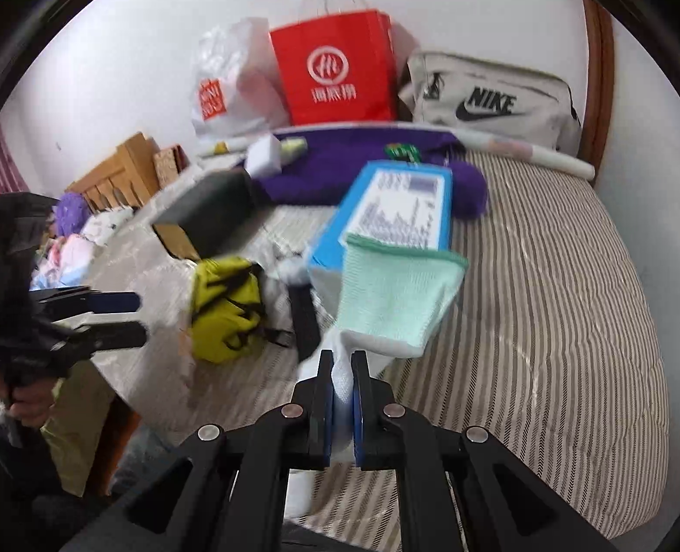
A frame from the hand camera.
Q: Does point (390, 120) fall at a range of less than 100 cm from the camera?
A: Yes
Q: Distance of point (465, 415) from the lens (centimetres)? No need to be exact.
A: Around 14 cm
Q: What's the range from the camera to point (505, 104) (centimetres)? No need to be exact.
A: Around 33 cm
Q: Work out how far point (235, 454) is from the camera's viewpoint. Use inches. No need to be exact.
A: Around 2 in
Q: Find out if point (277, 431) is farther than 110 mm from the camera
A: No
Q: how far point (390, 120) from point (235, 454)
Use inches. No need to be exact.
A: Around 23 in
